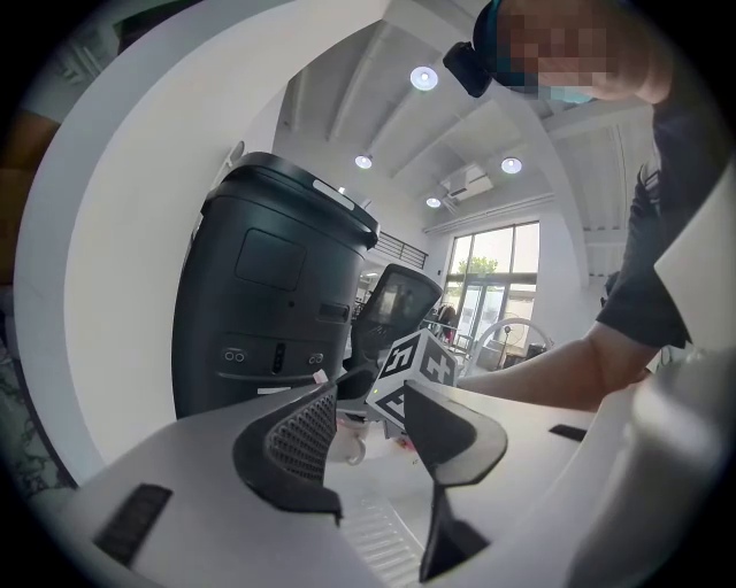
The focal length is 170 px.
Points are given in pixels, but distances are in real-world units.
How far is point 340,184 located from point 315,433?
22.389ft

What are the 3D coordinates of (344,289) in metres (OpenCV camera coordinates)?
(-0.080, -0.017, 0.564)

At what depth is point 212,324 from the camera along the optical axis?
0.317m

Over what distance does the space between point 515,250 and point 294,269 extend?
6060 mm

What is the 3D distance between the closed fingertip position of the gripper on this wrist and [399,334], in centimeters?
100.3

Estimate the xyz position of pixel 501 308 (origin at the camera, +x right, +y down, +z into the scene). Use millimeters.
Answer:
(3841, 378, 4288)

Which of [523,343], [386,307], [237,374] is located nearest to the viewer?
[237,374]

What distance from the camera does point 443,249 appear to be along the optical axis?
21.229ft

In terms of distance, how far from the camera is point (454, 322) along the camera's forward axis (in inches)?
213.12

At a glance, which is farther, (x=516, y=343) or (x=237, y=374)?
(x=516, y=343)

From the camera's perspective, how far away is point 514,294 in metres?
4.046

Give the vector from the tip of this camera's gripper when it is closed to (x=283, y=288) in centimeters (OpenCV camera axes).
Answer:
(-22.4, -7.0, 30.4)

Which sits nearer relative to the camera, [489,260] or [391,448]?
[391,448]

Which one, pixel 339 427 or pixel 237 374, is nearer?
pixel 339 427

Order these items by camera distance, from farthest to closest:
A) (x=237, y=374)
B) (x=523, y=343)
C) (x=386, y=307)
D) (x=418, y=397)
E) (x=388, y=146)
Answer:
1. (x=388, y=146)
2. (x=523, y=343)
3. (x=386, y=307)
4. (x=237, y=374)
5. (x=418, y=397)

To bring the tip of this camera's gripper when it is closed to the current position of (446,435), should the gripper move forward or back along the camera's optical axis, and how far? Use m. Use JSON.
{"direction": "back", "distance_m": 0.051}

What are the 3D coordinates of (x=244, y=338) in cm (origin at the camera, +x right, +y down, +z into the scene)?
(-30.1, 10.4, 36.3)

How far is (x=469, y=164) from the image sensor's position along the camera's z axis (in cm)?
388.6

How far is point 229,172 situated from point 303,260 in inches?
11.58

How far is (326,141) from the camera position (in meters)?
4.790

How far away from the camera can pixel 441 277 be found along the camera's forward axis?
6303 millimetres

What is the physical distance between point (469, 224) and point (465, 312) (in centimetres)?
321.3

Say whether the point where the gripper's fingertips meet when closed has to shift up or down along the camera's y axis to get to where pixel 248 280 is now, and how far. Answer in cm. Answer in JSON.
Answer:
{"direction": "up", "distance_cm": 8.7}

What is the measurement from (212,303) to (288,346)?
22.0 cm

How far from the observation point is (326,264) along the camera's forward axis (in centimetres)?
48.9

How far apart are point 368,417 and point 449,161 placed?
256.64 inches

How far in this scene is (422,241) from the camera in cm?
694.5
